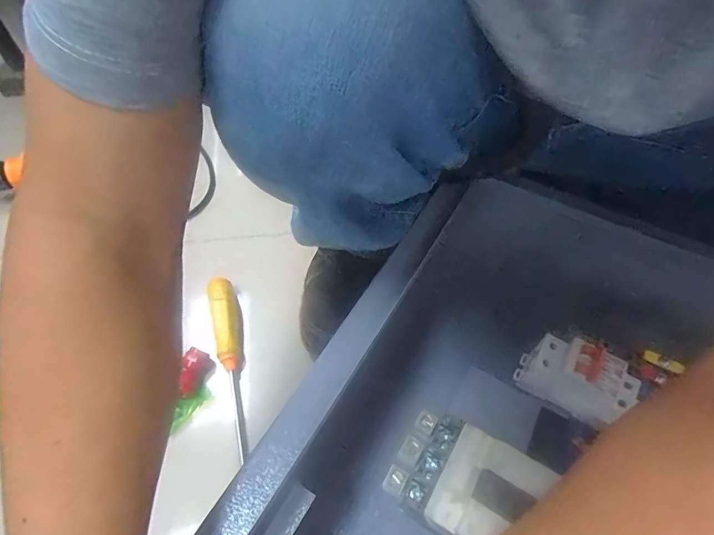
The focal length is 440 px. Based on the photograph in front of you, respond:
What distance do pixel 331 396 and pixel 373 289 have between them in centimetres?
9.7

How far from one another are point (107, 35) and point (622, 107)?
220mm

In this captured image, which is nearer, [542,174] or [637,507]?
[637,507]

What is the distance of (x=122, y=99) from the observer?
0.170 metres

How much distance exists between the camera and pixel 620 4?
0.174 metres

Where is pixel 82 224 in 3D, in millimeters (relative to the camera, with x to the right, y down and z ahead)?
(-124, -19, 199)

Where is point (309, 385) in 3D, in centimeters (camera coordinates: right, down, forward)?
(-3.7, 9.1, 33.8)

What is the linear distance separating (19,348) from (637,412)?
29.0cm

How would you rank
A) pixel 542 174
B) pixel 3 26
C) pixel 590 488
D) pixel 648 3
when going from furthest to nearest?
pixel 3 26 > pixel 542 174 > pixel 590 488 > pixel 648 3

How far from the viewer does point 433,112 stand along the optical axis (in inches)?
8.25

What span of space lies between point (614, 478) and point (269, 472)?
0.211 meters

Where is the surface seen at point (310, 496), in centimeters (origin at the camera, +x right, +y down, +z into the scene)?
(-3.4, 16.9, 32.4)

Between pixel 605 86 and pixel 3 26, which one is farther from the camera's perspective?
pixel 3 26

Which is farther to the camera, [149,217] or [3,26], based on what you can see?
[3,26]

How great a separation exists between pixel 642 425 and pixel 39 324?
0.923ft

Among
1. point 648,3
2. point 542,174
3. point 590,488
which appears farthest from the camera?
point 542,174

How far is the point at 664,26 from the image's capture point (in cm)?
17.8

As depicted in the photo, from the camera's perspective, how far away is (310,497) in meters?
0.323

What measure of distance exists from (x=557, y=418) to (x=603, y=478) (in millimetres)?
200

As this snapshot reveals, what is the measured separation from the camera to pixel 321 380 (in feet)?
1.116

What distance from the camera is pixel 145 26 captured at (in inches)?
6.16

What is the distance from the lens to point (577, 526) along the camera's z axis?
0.685ft

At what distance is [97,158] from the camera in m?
0.191
